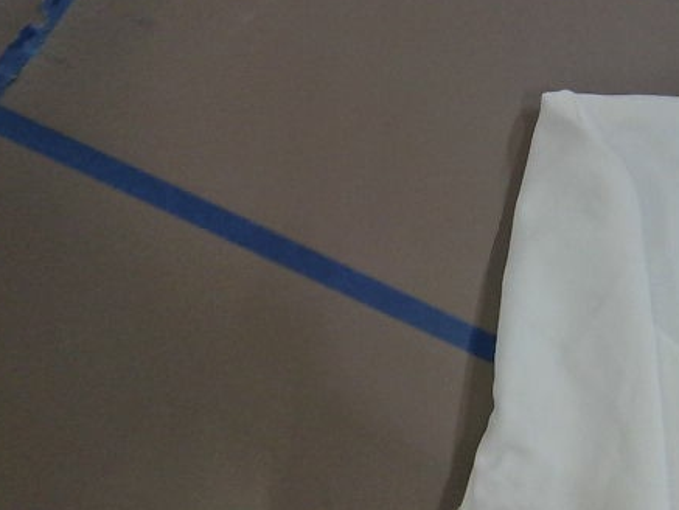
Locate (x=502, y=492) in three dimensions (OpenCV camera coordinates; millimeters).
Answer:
(54, 78, 237)

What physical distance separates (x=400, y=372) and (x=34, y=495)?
119 millimetres

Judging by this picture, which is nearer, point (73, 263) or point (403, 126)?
point (73, 263)

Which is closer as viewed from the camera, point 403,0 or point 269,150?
point 269,150

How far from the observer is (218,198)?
25.5 cm

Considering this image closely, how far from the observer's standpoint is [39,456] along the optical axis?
0.719 feet

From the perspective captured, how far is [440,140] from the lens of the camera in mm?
278

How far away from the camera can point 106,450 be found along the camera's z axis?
223 millimetres

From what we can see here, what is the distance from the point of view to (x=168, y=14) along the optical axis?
0.276m

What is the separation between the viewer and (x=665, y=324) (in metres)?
0.268

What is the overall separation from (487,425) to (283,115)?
0.437 feet

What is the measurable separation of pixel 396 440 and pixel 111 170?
5.29 inches

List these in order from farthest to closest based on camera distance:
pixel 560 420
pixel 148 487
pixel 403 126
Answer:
pixel 403 126, pixel 560 420, pixel 148 487

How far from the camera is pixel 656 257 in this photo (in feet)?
0.907

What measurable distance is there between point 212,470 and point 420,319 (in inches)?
3.37

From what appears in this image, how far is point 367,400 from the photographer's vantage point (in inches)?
9.46

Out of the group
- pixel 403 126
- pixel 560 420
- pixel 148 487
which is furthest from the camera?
pixel 403 126

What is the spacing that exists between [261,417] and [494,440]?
0.078 meters

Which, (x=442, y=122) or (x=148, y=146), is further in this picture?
(x=442, y=122)

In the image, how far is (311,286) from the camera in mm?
250

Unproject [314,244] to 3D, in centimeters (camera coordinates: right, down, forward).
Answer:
(-0.9, -0.4, 25.5)

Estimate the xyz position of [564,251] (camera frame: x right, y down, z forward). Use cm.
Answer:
(8.5, -0.1, 27.0)

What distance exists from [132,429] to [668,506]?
0.181 meters
